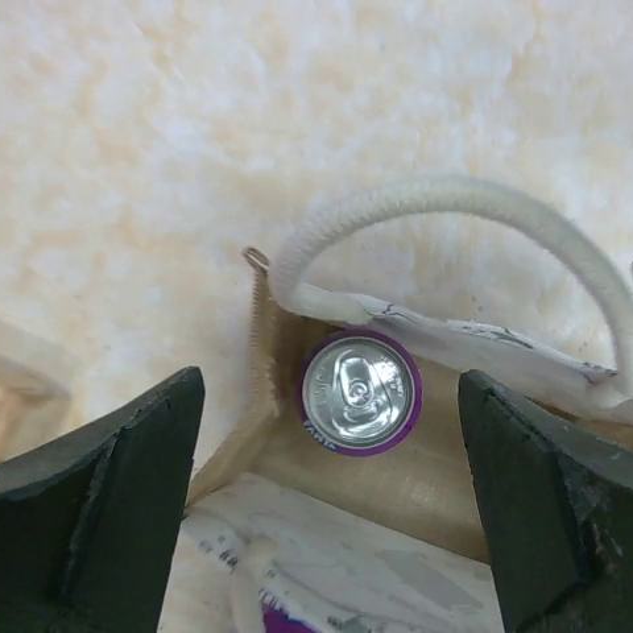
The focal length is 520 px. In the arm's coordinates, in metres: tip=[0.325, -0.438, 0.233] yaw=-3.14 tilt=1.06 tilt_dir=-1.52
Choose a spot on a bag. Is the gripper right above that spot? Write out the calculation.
Bag: at (384, 521)
Where the gripper would land: (355, 396)
Offset right in the picture ~ 0.012 m
Offset up in the picture ~ -0.079 m
Picture right, in the arm's axes = (cos(yaw), sin(yaw)) = (cos(-3.14), sin(-3.14)) = (-1.000, -0.002)
Picture up, in the arm's axes = (-sin(yaw), cos(yaw)) = (0.002, -1.000)
Move = offset right * picture right + offset up * picture up = 0.012 * (-1.000, -0.002) + (-0.079) * (0.002, -1.000) = (-0.012, 0.079) m
Target = tip + move = (0.325, -0.438) + (-0.012, 0.079) = (0.313, -0.359) m
Distance to move = sqrt((-0.012)**2 + 0.079**2) = 0.080 m
Lined up (within 0.02 m)? 0.080 >= 0.02, so no
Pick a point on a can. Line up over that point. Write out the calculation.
Can: at (361, 381)
Where the gripper would land: (355, 396)
Offset right in the picture ~ 0.004 m
Offset up in the picture ~ 0.007 m
Picture right, in the arm's axes = (cos(yaw), sin(yaw)) = (cos(-3.14), sin(-3.14)) = (-1.000, -0.002)
Picture up, in the arm's axes = (-sin(yaw), cos(yaw)) = (0.002, -1.000)
Move = offset right * picture right + offset up * picture up = 0.004 * (-1.000, -0.002) + 0.007 * (0.002, -1.000) = (-0.004, -0.007) m
Target = tip + move = (0.325, -0.438) + (-0.004, -0.007) = (0.321, -0.445) m
Distance to move = sqrt((-0.004)**2 + (-0.007)**2) = 0.008 m
Lined up before moving (within 0.02 m)? 0.008 < 0.02, so yes
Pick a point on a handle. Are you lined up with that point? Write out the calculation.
Handle: at (449, 194)
Where the gripper would land: (355, 396)
Offset right in the picture ~ 0.033 m
Offset up in the picture ~ 0.047 m
Picture right, in the arm's axes = (cos(yaw), sin(yaw)) = (cos(-3.14), sin(-3.14)) = (-1.000, -0.002)
Picture up, in the arm's axes = (-sin(yaw), cos(yaw)) = (0.002, -1.000)
Move = offset right * picture right + offset up * picture up = 0.033 * (-1.000, -0.002) + 0.047 * (0.002, -1.000) = (-0.033, -0.047) m
Target = tip + move = (0.325, -0.438) + (-0.033, -0.047) = (0.292, -0.485) m
Distance to move = sqrt((-0.033)**2 + (-0.047)**2) = 0.057 m
Lined up (within 0.02 m)? 0.057 >= 0.02, so no
